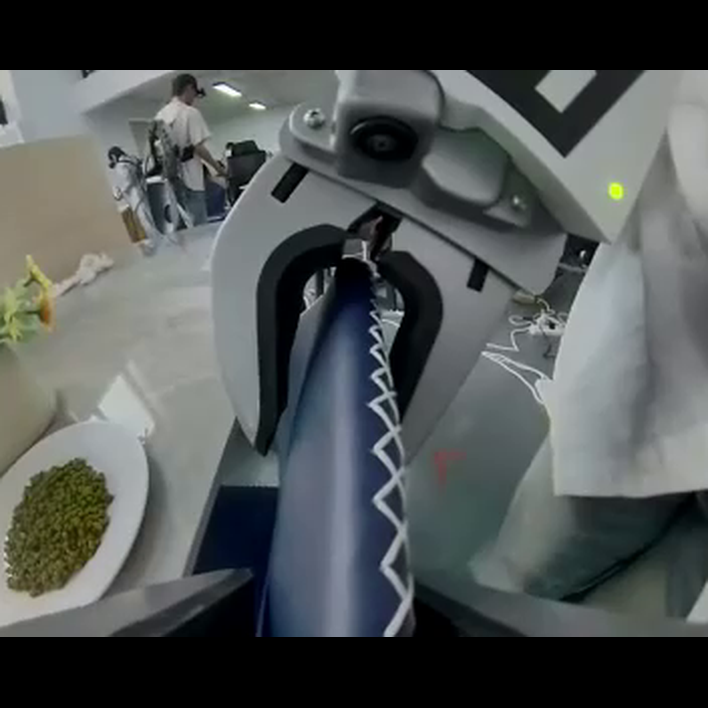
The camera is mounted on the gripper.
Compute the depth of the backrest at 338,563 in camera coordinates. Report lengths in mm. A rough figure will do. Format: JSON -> {"result_mm": 50}
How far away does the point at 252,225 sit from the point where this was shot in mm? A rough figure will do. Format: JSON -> {"result_mm": 116}
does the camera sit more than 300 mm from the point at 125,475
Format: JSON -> {"result": false}
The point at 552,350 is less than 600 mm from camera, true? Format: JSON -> {"result": false}
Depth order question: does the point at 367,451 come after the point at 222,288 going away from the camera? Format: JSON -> {"result": false}
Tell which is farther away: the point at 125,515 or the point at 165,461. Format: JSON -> {"result": "point at 165,461"}
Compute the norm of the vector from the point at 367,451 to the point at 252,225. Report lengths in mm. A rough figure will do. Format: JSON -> {"result_mm": 98}
